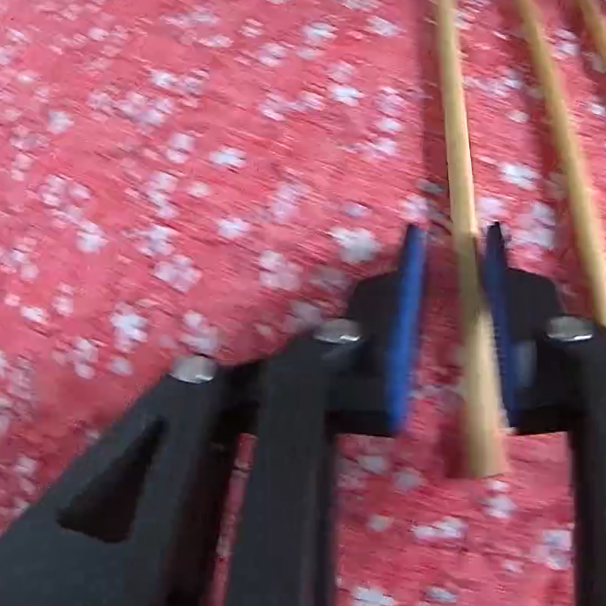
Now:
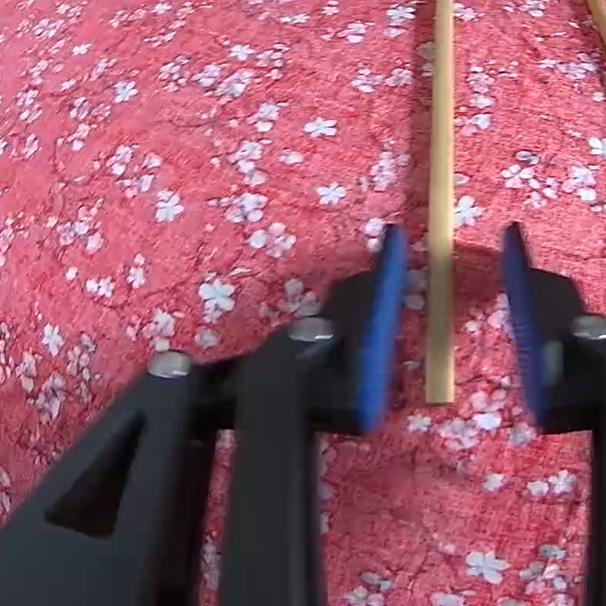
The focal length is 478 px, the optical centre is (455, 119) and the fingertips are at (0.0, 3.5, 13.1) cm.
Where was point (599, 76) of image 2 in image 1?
[523, 94]
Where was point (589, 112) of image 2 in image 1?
[507, 135]
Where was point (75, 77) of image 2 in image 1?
[22, 108]
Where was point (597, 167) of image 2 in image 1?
[510, 196]
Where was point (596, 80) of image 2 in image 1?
[519, 98]
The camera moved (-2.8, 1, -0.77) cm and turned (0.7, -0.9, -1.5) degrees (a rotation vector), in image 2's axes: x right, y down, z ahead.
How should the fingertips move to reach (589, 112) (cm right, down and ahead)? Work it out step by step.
Same point in image 1: (507, 135)
Lens distortion: small
Corrected for the turn = (507, 135) rotated by (-0.7, 0.9, 1.5) degrees = (514, 142)
Parallax in x = 514 - 589 = -75 px
Pixels from centre = 514 - 455 = 59 px
Depth = (focal length × move right - pixels from centre × move ahead) / parallax = (478 × (-2.8) - 59 × (-0.77)) / (-75) = (-1338.4 - (-45.43)) / (-75) = -1292.97 / (-75) = 17.2 cm
Right of the camera ≈ 5.0 cm
Down from the camera ≈ -0.3 cm
From the fingertips = (right, down, depth) - fingertips = (5.0, -0.3, 17.2) - (0.0, 3.5, 13.1) = (5.0, -3.8, 4.1) cm
Between the fingers? no
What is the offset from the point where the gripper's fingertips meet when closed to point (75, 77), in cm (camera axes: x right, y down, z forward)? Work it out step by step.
Same point in image 1: (22, 108)
Lens distortion: too large to triangulate
Depth ≈ 16.4 cm
Right of the camera ≈ -17.1 cm
Down from the camera ≈ -1.9 cm
From the fingertips = (right, down, depth) - fingertips = (-17.1, -1.9, 16.4) - (0.0, 3.5, 13.1) = (-17.1, -5.4, 3.3) cm
Between the fingers? no
